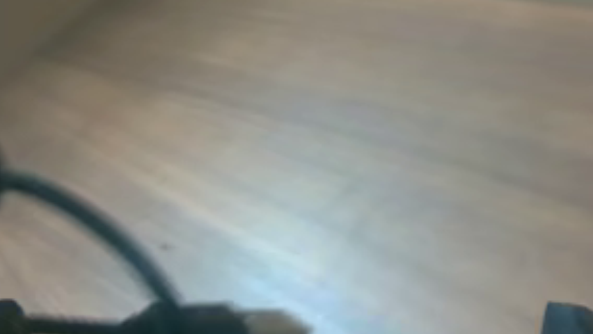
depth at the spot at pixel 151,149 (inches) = 29.4
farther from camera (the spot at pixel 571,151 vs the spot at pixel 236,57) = spot at pixel 236,57
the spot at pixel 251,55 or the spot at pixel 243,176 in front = spot at pixel 243,176
